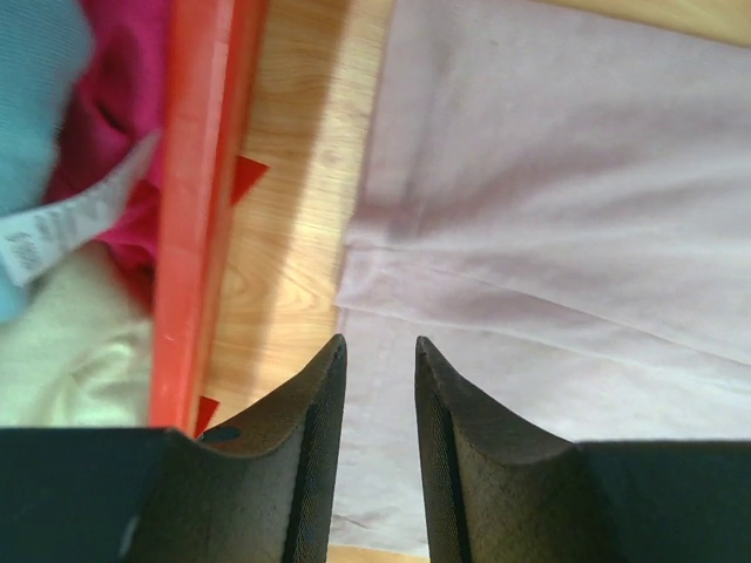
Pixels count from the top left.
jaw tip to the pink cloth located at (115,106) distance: 4 in
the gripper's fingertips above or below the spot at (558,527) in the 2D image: above
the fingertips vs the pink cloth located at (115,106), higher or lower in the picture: lower
